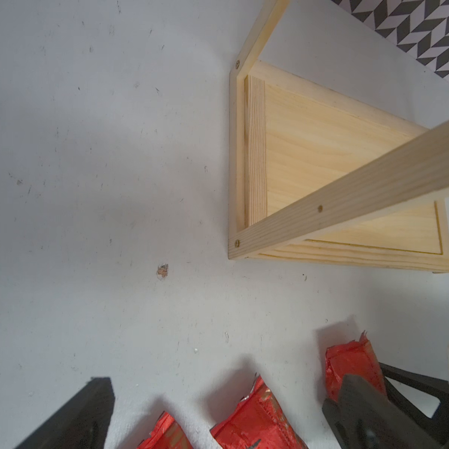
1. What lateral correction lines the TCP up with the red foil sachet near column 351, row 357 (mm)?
I'd say 132 millimeters right.
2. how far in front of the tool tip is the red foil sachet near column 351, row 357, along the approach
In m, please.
Around 0.108 meters to go.
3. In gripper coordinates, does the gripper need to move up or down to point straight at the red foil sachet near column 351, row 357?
Move the gripper down.
